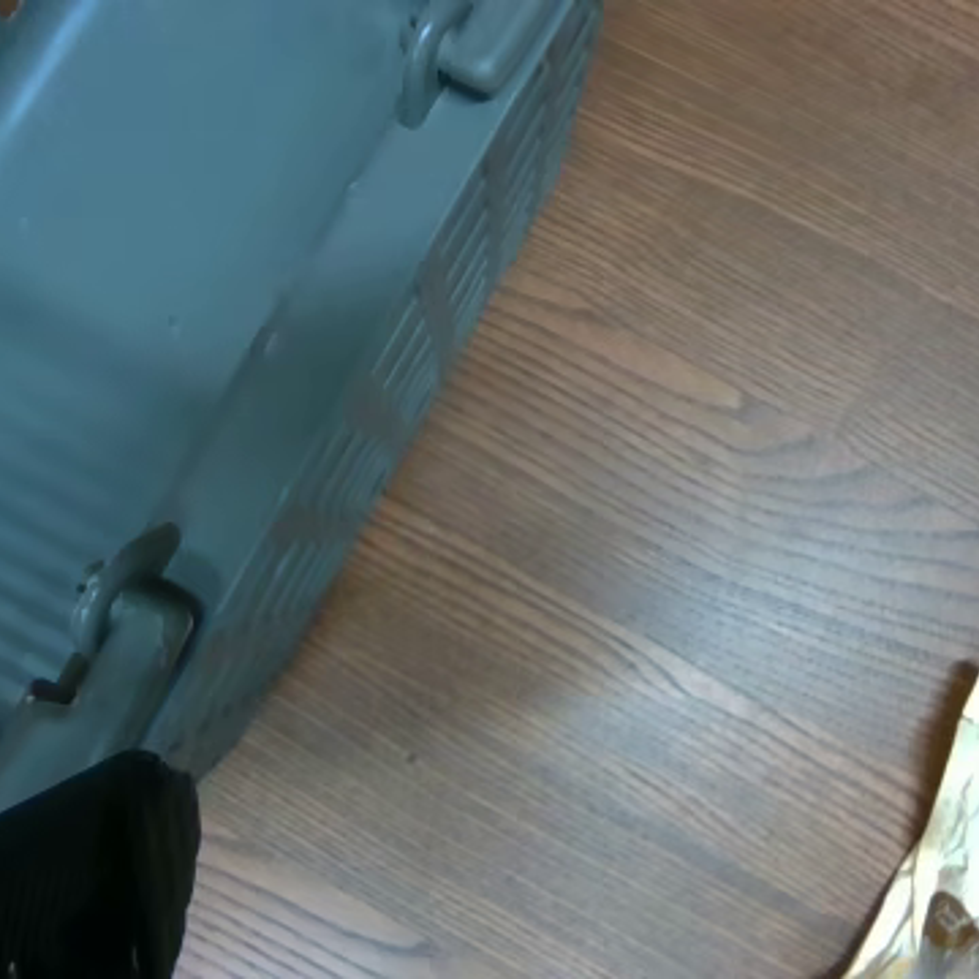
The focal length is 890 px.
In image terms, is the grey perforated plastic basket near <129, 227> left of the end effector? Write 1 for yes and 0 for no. 1
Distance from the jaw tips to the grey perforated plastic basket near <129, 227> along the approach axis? About 333 mm along the axis.
